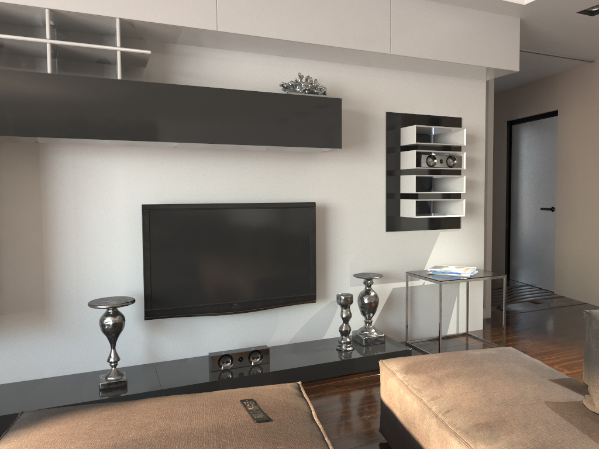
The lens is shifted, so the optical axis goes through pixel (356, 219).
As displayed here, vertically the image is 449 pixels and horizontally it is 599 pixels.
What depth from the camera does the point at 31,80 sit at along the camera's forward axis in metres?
2.54

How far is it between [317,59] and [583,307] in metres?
3.65

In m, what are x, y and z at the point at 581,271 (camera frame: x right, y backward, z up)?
(2.40, -5.48, -0.56)

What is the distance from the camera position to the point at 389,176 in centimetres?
390

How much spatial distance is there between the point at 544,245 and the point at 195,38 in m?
4.64

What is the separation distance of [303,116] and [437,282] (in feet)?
4.77

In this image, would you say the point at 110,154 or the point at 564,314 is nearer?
the point at 110,154

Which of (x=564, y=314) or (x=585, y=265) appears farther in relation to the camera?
(x=585, y=265)

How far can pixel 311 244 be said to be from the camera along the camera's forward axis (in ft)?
11.5

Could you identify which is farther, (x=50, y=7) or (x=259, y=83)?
(x=259, y=83)

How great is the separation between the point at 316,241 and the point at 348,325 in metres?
0.64

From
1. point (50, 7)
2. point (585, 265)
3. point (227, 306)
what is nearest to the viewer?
point (50, 7)

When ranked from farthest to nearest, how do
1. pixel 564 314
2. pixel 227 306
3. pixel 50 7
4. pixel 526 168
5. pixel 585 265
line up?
pixel 526 168, pixel 585 265, pixel 564 314, pixel 227 306, pixel 50 7

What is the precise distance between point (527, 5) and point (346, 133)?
62.1 inches

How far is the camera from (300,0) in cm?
314

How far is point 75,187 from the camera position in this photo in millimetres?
2989

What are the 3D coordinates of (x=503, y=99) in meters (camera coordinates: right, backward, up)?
(1.95, -6.82, 1.59)

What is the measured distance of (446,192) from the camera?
12.8ft

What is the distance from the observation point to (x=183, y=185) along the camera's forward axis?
325 cm

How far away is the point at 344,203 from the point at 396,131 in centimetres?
70

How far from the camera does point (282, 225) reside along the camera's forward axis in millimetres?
3414

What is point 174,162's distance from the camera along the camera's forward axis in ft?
10.6

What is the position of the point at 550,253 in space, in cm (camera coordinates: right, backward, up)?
(228, -602, -40)
